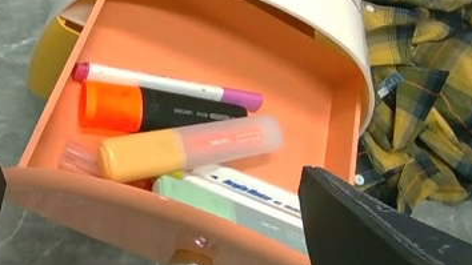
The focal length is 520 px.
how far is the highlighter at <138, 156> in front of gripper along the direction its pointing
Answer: Around 7.0 cm
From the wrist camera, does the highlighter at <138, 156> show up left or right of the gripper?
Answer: Left
